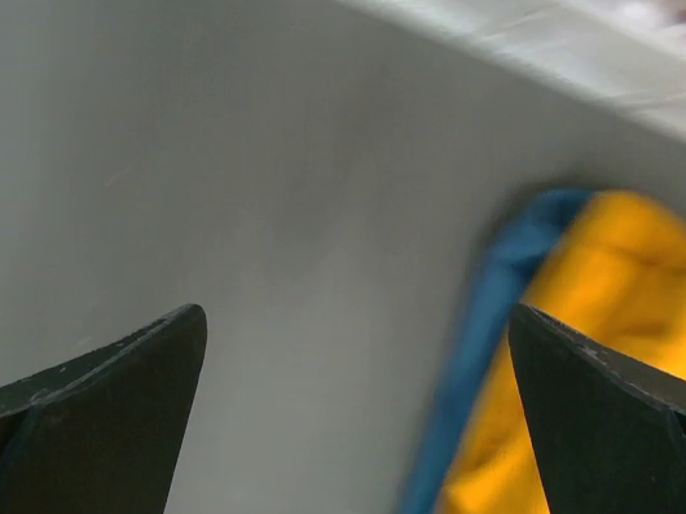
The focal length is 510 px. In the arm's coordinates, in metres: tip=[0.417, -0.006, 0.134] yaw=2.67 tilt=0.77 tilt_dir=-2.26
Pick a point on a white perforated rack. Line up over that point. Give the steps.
White perforated rack: at (585, 39)
Where the gripper would land: (312, 259)
Error right in the picture ≈ 0.104 m
Error up in the picture ≈ 0.098 m
Picture right, in the arm's axes = (cos(yaw), sin(yaw)) = (cos(2.67), sin(2.67)) = (-0.891, 0.454)
Picture up, in the arm's axes = (-sin(yaw), cos(yaw)) = (-0.454, -0.891)
Move = error right × picture right + error up × picture up = 0.104 × (-0.891, 0.454) + 0.098 × (-0.454, -0.891) = (-0.137, -0.040) m
New position = tip + move = (0.417, -0.006) + (-0.137, -0.040) = (0.280, -0.046) m
Distance to move = √((-0.137)² + (-0.040)²) = 0.143 m
Already lined up (within 0.02 m)? 0.143 ≥ 0.02, so no
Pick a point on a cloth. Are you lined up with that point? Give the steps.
Cloth: at (681, 302)
Where the gripper would land: (312, 259)
Error right in the picture ≈ 0.137 m
Error up in the picture ≈ -0.007 m
Picture right, in the arm's axes = (cos(yaw), sin(yaw)) = (cos(2.67), sin(2.67)) = (-0.891, 0.454)
Picture up, in the arm's axes = (-sin(yaw), cos(yaw)) = (-0.454, -0.891)
Move = error right × picture right + error up × picture up = 0.137 × (-0.891, 0.454) + (-0.007) × (-0.454, -0.891) = (-0.119, 0.068) m
New position = tip + move = (0.417, -0.006) + (-0.119, 0.068) = (0.298, 0.062) m
Distance to move = √((-0.119)² + 0.068²) = 0.137 m
Lined up (within 0.02 m)? 0.137 ≥ 0.02, so no
